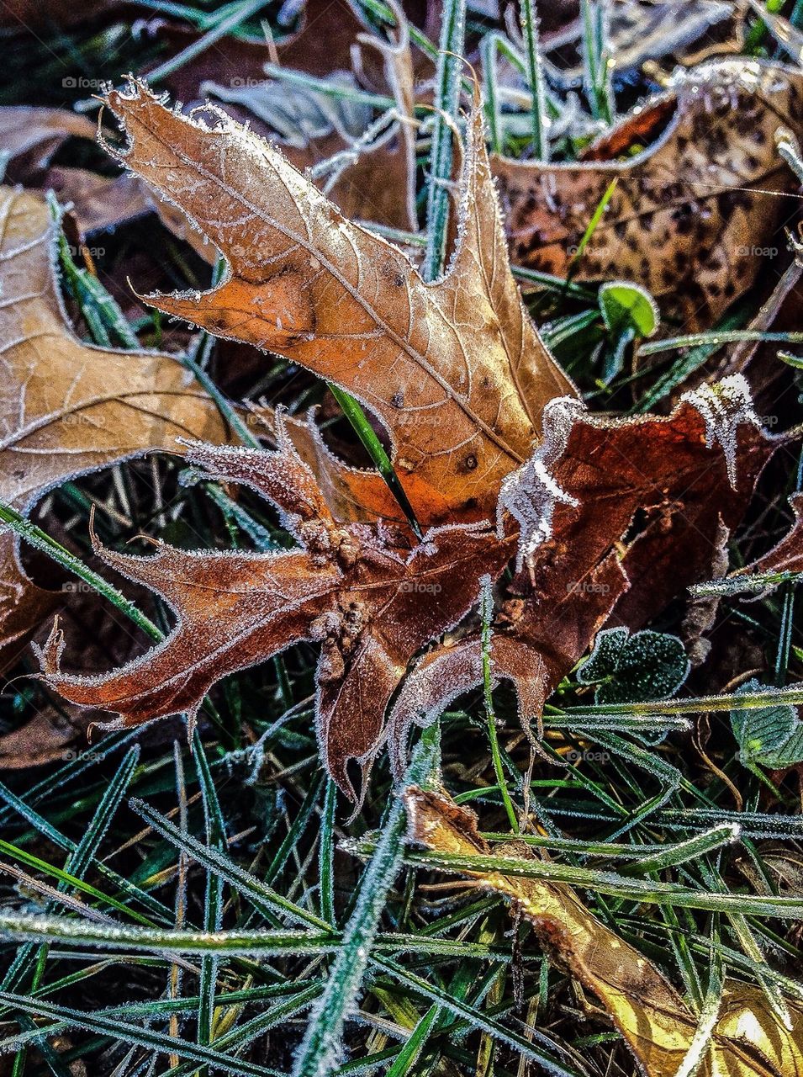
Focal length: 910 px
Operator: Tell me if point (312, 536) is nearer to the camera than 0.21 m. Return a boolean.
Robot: True
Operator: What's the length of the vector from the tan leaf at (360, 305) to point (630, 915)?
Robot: My estimate is 10.7 cm.
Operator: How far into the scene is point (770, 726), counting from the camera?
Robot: 15.2 cm, roughly.
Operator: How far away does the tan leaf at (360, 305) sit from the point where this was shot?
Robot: I'd say 14.7 cm.
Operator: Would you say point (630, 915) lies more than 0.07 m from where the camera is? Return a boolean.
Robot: True
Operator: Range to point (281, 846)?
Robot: 16.3 cm.
